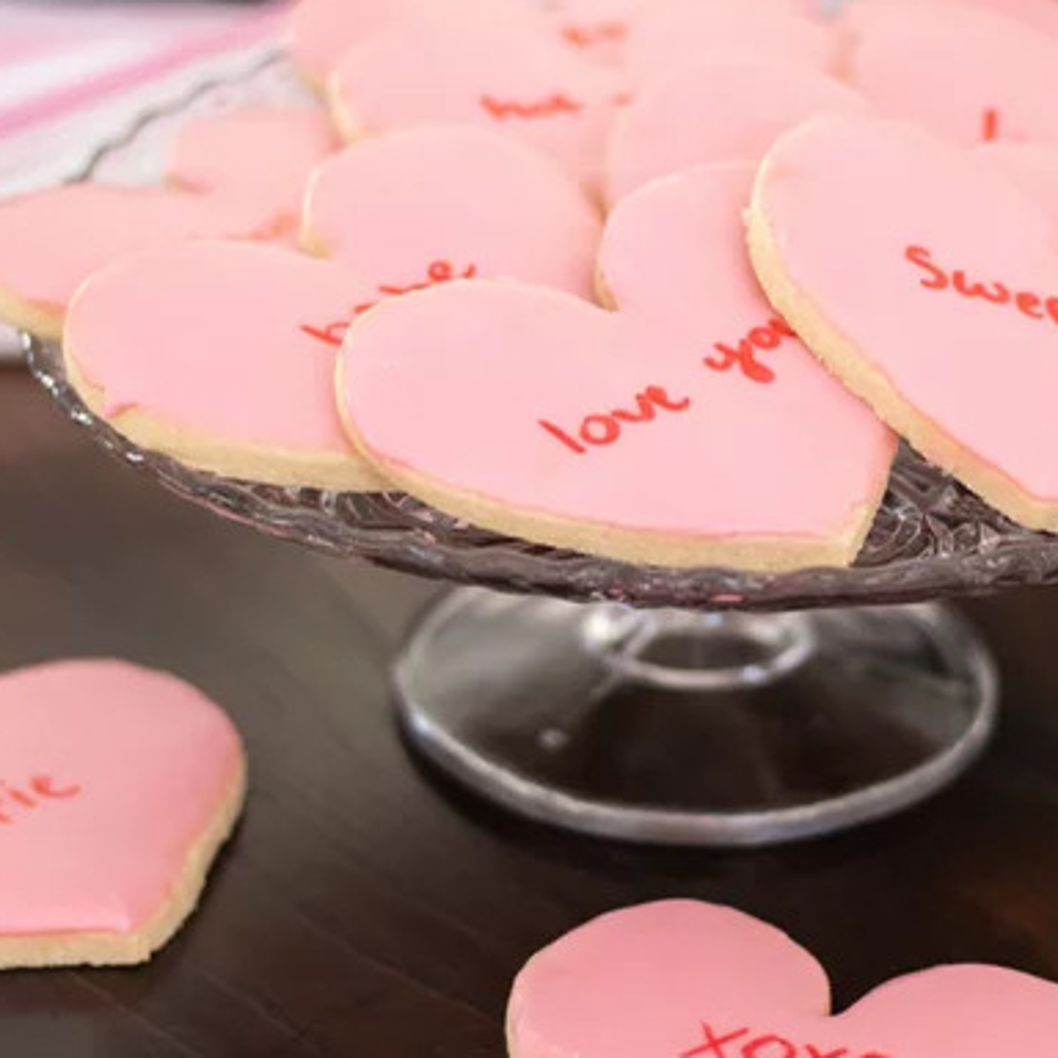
The pink frosted cookie located at x=1042, y=323 is at a depth of 591 mm.
The distance from the camera to the cake stand base located at x=698, y=712 comes out to 661 mm.
In camera coordinates, the scalloped glass rim located at x=885, y=563 has a depth of 566 mm.
